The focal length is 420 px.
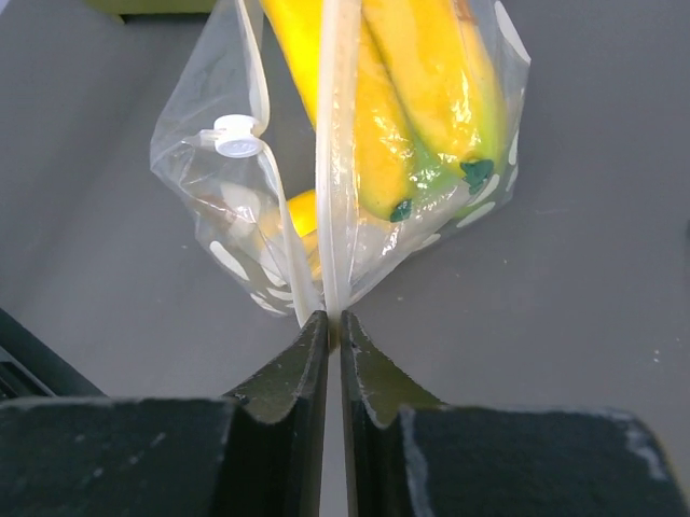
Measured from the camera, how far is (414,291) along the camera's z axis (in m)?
0.317

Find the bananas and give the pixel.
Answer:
[431,97]

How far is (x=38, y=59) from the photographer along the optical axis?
18.59 inches

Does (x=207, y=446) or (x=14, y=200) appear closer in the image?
(x=207, y=446)

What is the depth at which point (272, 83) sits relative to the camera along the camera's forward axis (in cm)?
38.8

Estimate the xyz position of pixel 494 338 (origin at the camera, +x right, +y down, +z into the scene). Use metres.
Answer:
(0.105, 0.054, 0.296)

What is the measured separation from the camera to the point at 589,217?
0.975 ft

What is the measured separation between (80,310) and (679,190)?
49.3 centimetres

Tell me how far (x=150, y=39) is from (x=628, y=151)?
45.5 centimetres

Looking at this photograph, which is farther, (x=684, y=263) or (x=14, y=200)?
(x=14, y=200)

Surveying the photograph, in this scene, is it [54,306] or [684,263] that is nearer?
[684,263]

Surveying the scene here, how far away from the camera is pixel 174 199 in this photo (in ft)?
1.268

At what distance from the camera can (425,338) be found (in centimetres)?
30.7

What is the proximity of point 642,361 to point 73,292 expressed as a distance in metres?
0.464

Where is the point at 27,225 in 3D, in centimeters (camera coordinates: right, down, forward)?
(-32.2, -3.7, 42.3)

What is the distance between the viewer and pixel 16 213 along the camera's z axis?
0.431 m

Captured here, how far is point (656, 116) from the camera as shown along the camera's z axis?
0.986ft

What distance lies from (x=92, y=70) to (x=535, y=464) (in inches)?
21.69
